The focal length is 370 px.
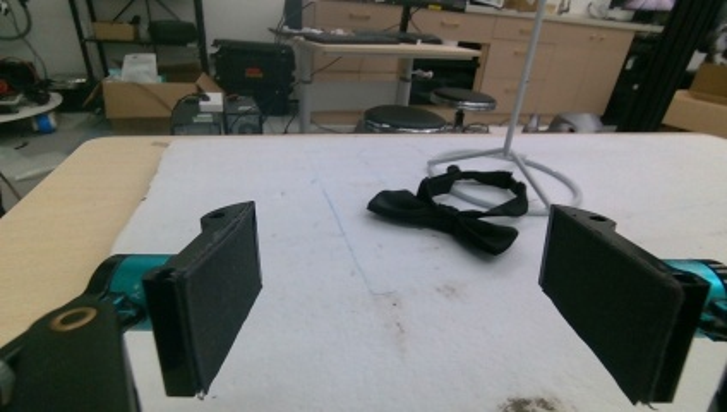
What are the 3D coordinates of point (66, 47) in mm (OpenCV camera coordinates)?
(-1986, -1060, 2463)

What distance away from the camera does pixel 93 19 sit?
256.9cm

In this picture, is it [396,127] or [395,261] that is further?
[396,127]

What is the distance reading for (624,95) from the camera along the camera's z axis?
128.82 inches

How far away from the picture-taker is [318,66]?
101.14 inches

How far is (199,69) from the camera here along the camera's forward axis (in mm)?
2579

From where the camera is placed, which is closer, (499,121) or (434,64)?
(434,64)

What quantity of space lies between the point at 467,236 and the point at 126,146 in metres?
0.37

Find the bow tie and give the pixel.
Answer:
(455, 213)

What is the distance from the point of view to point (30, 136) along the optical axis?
6.849ft

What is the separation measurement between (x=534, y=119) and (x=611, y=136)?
2791 mm

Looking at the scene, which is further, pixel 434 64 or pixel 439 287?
pixel 434 64

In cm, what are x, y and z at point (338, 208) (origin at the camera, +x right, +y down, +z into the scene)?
(-1.9, 0.2, 27.7)

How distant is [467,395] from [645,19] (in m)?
4.27

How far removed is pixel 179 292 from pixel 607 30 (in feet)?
12.43

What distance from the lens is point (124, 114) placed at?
6.939 ft

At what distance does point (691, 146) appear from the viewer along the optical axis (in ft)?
1.69

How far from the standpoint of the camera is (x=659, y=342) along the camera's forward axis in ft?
0.21
